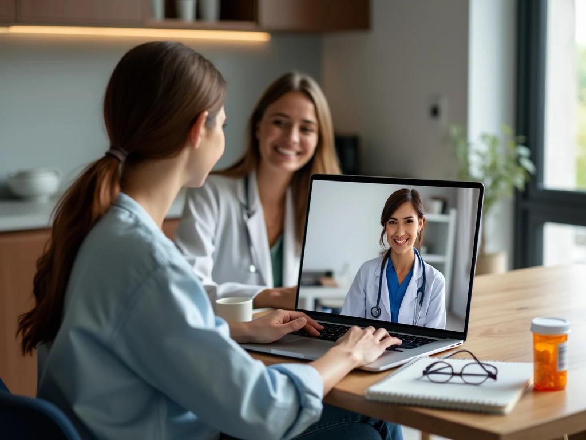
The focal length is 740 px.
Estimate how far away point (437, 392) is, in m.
1.08
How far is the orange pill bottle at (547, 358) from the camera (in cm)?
110.2
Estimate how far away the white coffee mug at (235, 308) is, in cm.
149.9
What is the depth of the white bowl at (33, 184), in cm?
300.4
